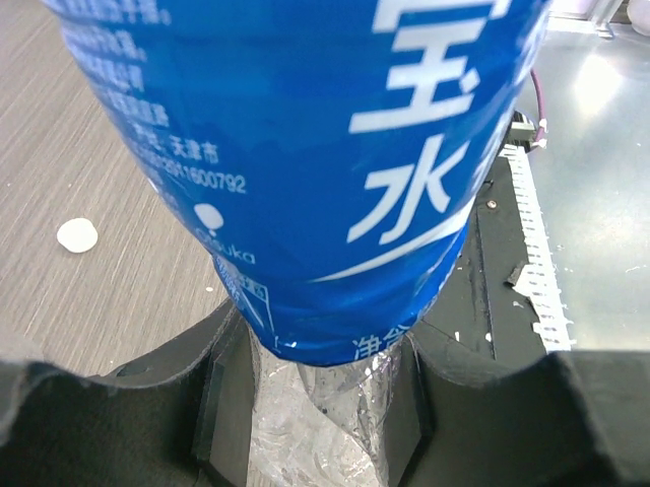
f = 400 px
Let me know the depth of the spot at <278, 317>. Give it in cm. ~7.3cm
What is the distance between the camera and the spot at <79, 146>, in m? ~0.452m
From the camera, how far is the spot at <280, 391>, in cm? ~12.9cm
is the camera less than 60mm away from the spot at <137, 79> Yes
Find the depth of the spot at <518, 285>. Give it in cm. ~36.9cm
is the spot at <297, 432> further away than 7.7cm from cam Yes
